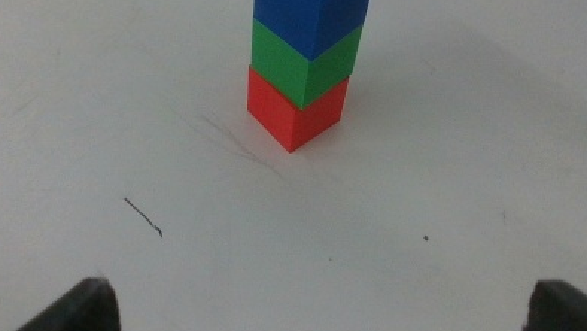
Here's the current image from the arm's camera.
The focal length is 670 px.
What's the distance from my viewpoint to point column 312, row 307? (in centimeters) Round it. approximately 42cm
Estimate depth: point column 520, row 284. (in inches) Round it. approximately 18in
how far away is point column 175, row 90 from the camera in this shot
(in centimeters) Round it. approximately 50cm
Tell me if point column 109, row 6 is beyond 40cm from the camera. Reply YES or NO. YES
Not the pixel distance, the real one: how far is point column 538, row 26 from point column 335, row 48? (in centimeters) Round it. approximately 26cm
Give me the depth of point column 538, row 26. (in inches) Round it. approximately 23in
